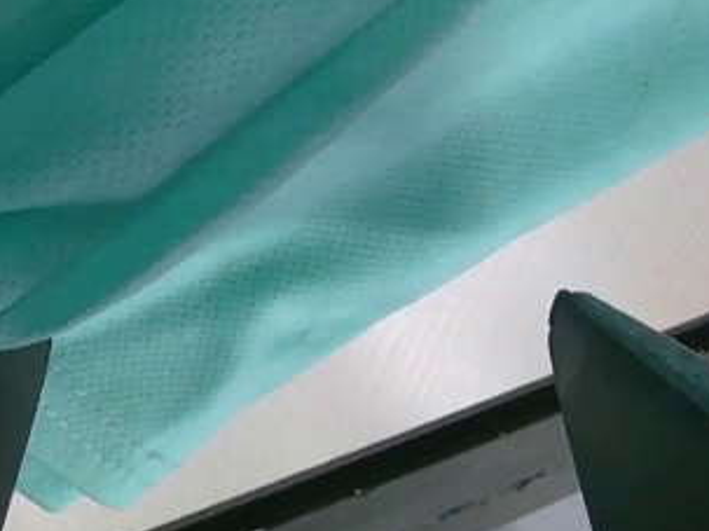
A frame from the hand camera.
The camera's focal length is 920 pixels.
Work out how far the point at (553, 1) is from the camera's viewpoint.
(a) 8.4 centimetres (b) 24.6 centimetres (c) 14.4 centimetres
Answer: (c) 14.4 centimetres
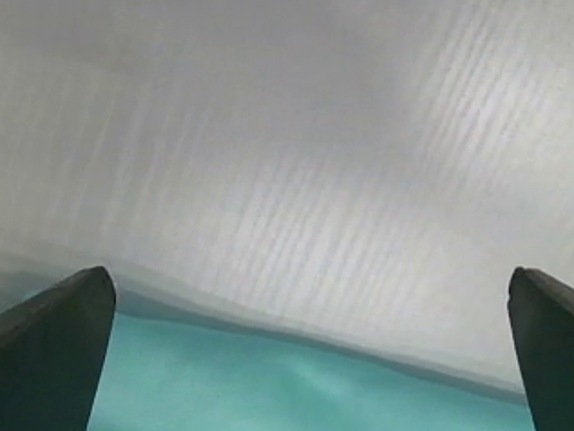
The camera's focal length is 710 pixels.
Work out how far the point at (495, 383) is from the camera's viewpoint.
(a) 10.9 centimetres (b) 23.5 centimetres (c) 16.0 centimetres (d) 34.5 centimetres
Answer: (b) 23.5 centimetres
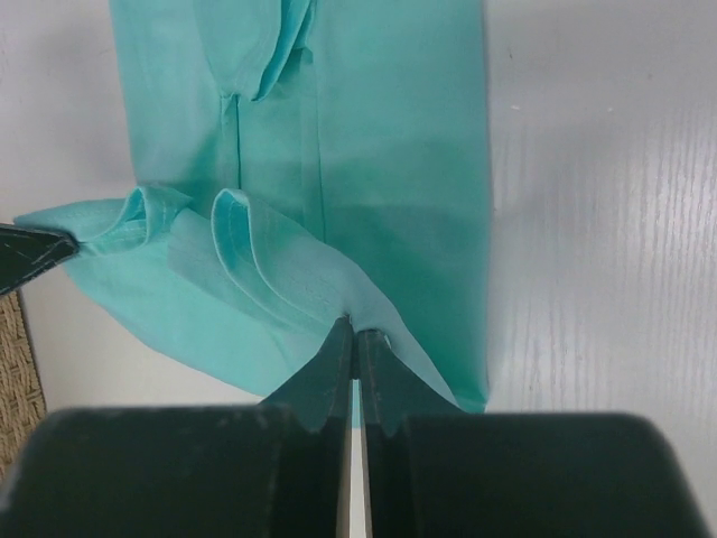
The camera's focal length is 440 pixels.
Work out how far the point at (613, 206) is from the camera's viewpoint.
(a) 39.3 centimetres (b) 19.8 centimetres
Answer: (b) 19.8 centimetres
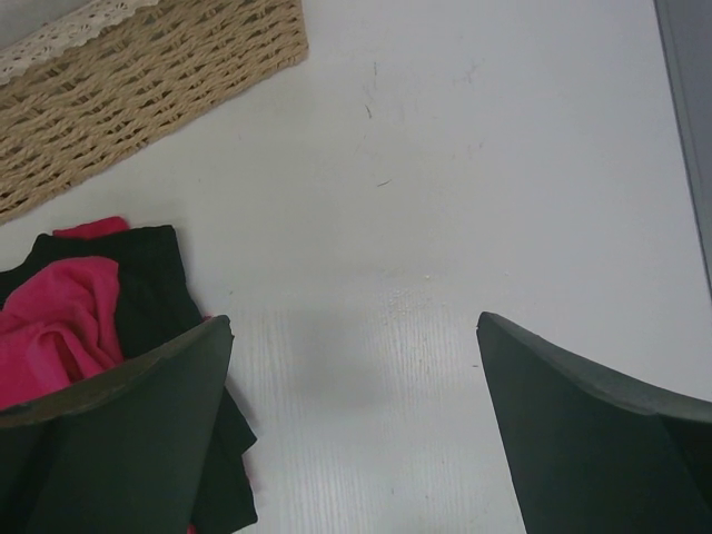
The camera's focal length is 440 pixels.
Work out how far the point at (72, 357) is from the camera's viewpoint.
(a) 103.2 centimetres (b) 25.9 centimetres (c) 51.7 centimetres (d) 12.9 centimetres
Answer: (b) 25.9 centimetres
